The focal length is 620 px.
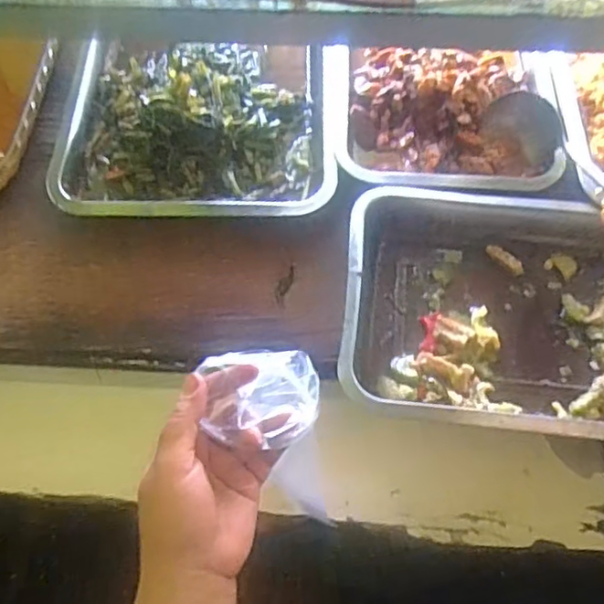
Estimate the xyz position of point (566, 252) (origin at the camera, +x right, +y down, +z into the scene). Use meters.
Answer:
(0.231, -0.043, 0.540)

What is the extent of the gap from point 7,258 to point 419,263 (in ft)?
1.19

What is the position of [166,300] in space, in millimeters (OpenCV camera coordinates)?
(-116, -2, 526)

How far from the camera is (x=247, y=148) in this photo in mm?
576

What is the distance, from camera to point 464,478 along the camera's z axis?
0.50m

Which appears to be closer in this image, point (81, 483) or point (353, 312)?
point (353, 312)

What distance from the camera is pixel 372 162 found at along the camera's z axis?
0.57 meters

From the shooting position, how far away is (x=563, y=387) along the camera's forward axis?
1.588 feet

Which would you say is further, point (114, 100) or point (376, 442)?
point (114, 100)

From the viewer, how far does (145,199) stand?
0.55 metres

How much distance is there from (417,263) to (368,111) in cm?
15.7

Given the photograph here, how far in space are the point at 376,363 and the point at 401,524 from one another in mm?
127

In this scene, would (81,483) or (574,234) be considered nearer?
(574,234)

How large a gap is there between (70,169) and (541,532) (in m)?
0.50

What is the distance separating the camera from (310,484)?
19.27 inches

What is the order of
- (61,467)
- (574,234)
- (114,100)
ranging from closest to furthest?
(574,234) < (114,100) < (61,467)

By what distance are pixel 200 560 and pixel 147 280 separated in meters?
0.27

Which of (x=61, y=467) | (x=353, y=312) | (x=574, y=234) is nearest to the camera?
(x=353, y=312)

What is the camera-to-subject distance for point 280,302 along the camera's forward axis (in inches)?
20.83

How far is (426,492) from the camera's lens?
19.68 inches

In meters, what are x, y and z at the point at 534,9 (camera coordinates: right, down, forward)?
(0.122, -0.154, 0.324)

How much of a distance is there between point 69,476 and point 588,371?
0.56 meters

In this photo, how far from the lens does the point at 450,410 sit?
0.44 m
